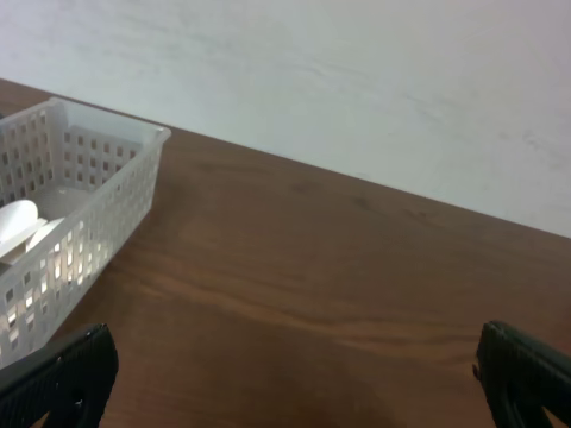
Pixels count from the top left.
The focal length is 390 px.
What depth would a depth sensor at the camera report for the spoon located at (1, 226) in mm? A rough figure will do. Around 312 millimeters
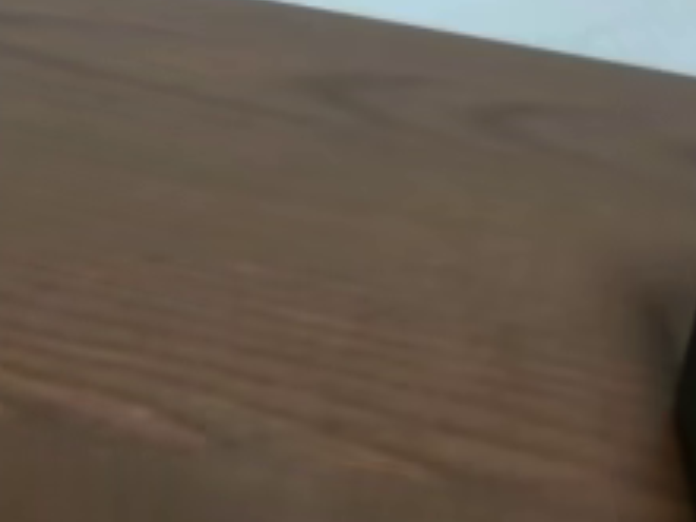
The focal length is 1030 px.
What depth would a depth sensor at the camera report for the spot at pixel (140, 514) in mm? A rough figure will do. Around 298 millimeters
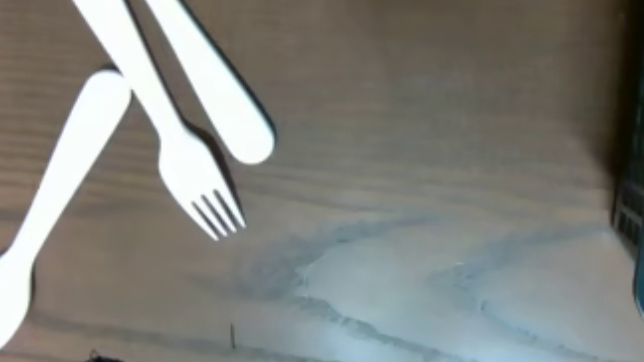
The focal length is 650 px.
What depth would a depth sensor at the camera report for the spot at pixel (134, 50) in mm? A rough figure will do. Around 327 millimeters
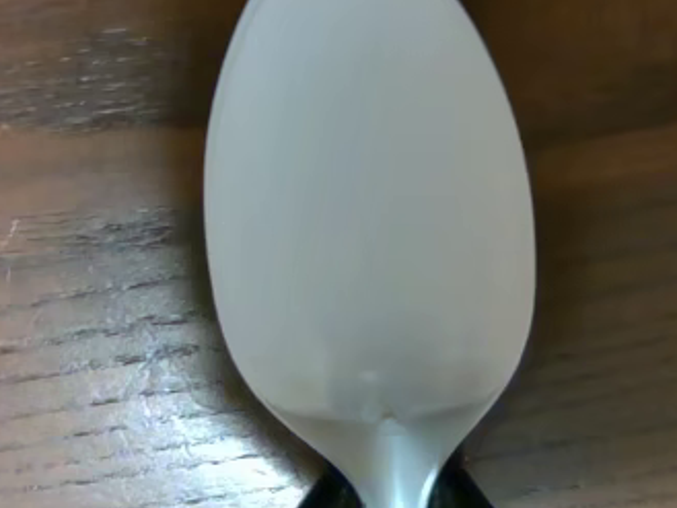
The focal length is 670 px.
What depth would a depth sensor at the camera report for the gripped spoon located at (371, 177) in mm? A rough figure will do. Around 72 millimeters
